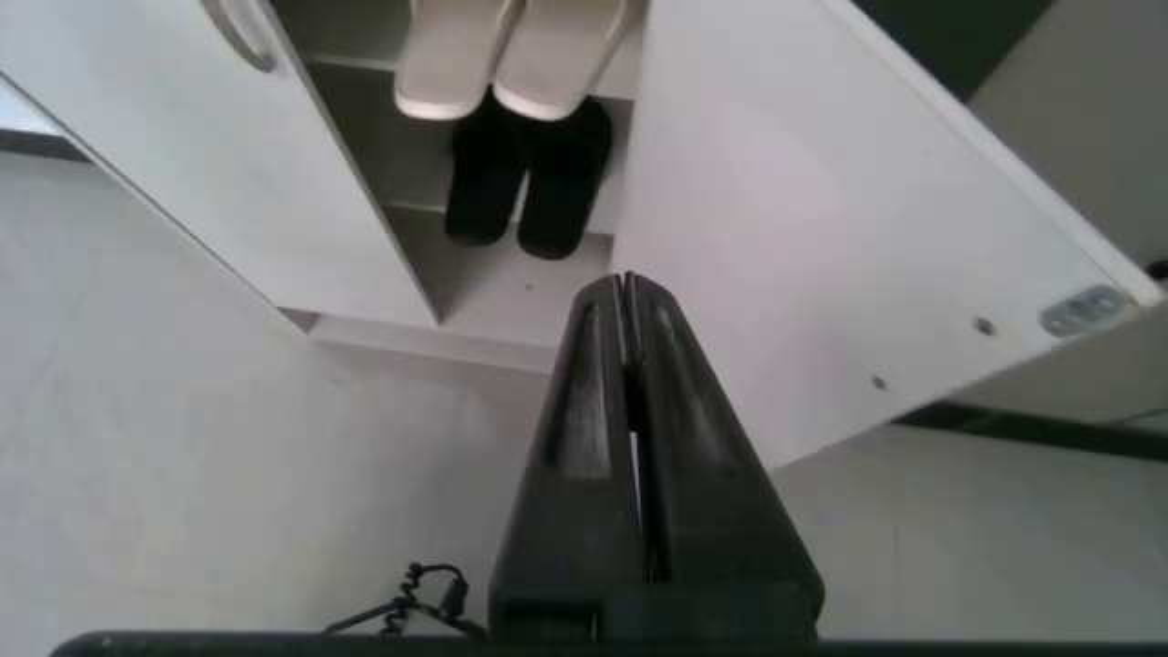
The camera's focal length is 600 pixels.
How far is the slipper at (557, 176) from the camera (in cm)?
68.3
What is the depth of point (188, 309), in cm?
104.8
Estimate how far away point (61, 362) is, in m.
1.022
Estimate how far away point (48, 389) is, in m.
1.004
